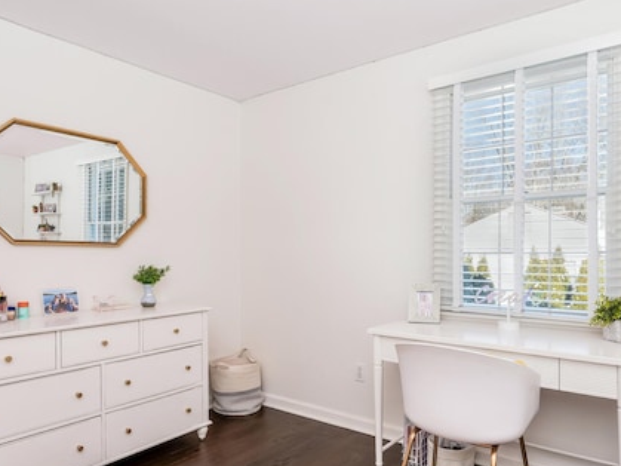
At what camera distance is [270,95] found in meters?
3.82

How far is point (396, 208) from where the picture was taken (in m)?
3.09

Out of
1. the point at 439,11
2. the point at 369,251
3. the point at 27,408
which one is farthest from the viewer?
the point at 369,251

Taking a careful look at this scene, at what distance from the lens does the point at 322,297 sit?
11.3ft

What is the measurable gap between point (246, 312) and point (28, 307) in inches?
65.5

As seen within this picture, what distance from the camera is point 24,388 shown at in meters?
2.18

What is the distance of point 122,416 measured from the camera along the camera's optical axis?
101 inches

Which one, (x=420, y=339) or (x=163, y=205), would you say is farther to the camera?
(x=163, y=205)

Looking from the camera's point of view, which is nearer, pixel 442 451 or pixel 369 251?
pixel 442 451

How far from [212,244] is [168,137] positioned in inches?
34.2

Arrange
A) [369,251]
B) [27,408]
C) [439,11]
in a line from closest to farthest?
[27,408] < [439,11] < [369,251]

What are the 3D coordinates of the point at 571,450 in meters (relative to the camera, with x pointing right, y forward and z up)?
(1.34, 2.36, -1.12)

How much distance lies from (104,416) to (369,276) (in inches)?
70.7

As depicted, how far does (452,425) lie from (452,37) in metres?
2.23

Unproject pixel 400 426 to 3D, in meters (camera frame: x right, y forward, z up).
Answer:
(0.58, 2.98, -1.25)

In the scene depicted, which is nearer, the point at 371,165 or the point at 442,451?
the point at 442,451

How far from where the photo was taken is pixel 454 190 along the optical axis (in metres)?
2.80

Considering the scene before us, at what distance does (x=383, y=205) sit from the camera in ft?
10.3

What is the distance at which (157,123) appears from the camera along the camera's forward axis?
3.42 metres

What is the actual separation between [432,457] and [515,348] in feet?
2.84

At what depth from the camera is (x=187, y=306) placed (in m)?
3.26

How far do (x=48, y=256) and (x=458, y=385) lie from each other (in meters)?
2.40

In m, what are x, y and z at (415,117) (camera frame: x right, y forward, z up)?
(0.67, 3.03, 0.72)
